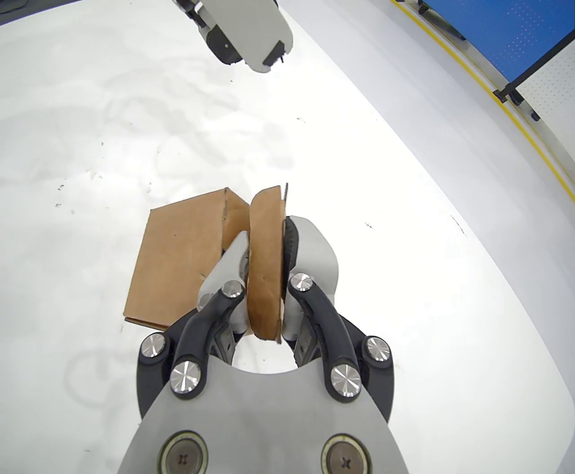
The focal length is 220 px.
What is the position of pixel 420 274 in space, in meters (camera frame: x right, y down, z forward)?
(0.186, 0.053, 0.259)

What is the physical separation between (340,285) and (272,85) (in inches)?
11.81

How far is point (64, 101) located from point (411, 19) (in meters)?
3.172

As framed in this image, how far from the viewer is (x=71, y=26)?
0.942ft

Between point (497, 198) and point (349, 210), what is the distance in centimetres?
185.5

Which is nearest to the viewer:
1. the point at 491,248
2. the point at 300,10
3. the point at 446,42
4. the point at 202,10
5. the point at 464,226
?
the point at 202,10

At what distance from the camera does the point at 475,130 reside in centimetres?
155.1

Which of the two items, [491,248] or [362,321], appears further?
[491,248]

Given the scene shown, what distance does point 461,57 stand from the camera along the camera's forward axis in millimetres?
1905

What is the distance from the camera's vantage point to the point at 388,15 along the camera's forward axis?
1.886m

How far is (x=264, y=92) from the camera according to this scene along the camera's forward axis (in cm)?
30.6

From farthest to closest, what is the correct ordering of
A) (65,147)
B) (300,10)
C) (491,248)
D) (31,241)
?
(300,10), (491,248), (65,147), (31,241)

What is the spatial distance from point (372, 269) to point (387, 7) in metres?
3.081

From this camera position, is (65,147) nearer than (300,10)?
Yes

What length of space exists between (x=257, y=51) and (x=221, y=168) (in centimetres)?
18.6

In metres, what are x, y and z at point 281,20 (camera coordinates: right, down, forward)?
(0.004, -0.079, 0.075)

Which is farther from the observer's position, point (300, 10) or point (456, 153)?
point (300, 10)

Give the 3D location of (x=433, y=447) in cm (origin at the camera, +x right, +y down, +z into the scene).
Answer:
(17.4, 22.9, 20.2)

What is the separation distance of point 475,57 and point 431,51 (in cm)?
75.7

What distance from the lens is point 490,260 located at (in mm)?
286

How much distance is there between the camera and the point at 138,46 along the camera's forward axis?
0.294 meters

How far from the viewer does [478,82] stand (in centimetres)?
181.4

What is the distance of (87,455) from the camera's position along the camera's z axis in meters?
0.159
